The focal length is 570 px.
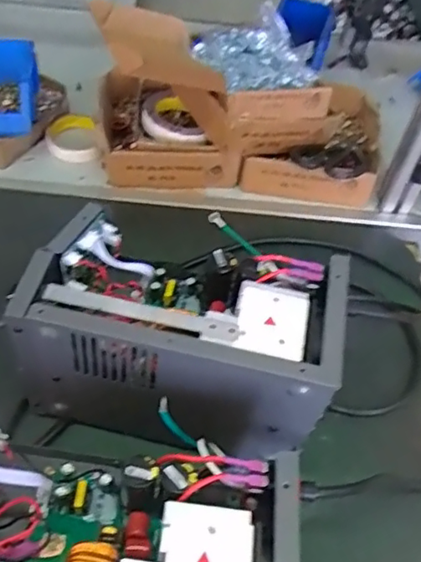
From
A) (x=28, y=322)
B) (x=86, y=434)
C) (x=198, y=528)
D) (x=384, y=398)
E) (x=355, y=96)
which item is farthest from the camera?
(x=355, y=96)

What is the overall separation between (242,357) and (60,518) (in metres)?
0.181

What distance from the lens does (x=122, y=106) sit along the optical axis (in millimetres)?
922

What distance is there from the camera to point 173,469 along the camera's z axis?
0.386m

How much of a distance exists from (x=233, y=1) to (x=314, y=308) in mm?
1201

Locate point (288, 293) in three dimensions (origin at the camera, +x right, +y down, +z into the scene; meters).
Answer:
(0.065, 0.011, 0.489)

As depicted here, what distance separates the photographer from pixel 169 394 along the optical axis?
468 mm

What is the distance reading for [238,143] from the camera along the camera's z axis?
0.768 meters

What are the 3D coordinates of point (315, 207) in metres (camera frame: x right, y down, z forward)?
(0.142, -0.098, 0.798)

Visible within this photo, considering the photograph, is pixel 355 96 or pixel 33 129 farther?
pixel 355 96

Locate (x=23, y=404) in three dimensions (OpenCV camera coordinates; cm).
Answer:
(-18.6, 12.2, 55.1)

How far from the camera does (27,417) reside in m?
0.547

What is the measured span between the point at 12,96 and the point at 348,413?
641 millimetres

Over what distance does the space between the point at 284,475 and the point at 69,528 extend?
0.165m

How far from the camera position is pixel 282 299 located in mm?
482

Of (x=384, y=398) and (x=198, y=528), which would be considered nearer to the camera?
(x=198, y=528)

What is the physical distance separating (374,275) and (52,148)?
472 mm

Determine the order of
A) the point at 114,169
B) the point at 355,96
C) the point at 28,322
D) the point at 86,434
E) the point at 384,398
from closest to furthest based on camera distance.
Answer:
the point at 28,322
the point at 86,434
the point at 384,398
the point at 114,169
the point at 355,96

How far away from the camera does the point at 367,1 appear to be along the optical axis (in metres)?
1.025

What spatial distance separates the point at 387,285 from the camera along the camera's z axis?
2.352 ft

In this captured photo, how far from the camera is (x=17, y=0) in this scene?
1.036 m

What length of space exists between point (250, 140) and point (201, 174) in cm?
8.0

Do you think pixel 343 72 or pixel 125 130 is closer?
pixel 125 130
